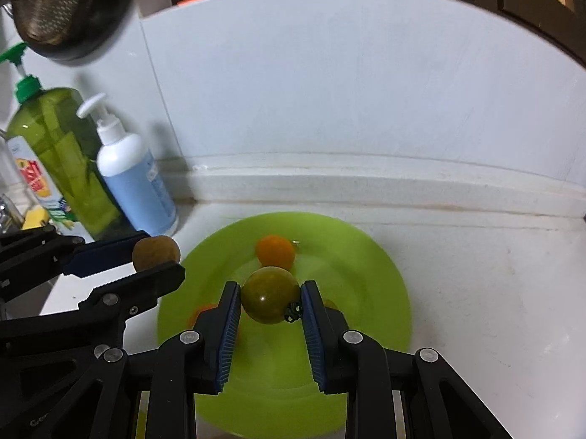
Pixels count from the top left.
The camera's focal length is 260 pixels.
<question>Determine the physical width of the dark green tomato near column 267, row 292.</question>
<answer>2.2 centimetres.</answer>
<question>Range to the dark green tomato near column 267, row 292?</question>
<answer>11.2 centimetres.</answer>
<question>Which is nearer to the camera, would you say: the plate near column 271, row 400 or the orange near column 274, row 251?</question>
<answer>The plate.</answer>
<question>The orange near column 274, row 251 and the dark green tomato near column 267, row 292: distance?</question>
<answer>12.1 centimetres.</answer>
